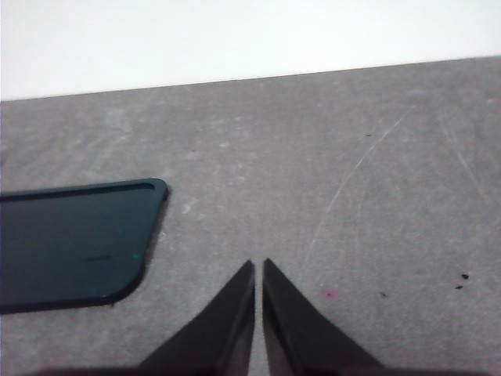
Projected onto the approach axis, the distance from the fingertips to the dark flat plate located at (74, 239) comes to 7 inches.
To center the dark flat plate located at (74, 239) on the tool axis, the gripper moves 7 inches left and 4 inches down.
